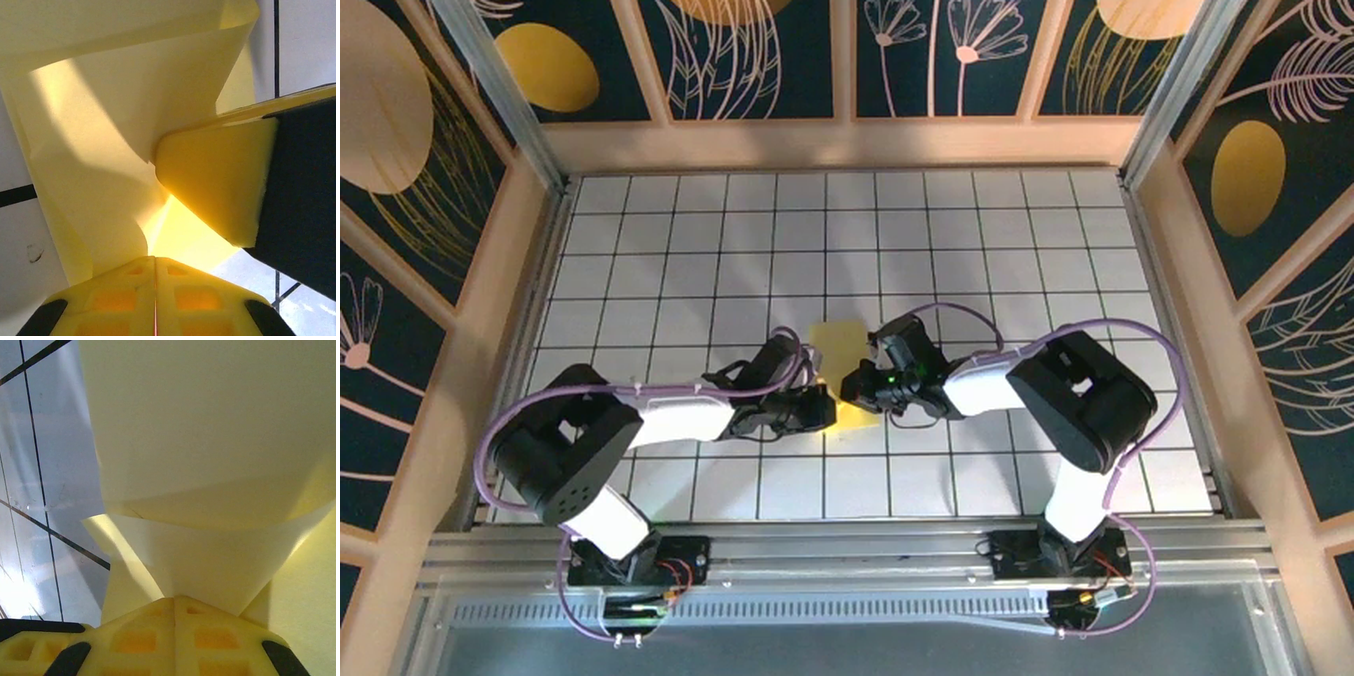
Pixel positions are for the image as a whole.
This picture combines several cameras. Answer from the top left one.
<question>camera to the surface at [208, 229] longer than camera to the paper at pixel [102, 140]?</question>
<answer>Yes</answer>
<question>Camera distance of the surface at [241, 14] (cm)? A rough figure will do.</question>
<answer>Approximately 11 centimetres</answer>
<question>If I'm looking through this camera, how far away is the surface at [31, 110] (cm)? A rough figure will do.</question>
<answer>Approximately 7 centimetres</answer>
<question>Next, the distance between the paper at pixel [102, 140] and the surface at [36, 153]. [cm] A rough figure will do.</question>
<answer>Approximately 2 centimetres</answer>
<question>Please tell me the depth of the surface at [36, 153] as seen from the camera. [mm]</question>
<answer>Approximately 71 millimetres</answer>
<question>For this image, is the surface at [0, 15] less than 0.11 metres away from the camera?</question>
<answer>Yes</answer>
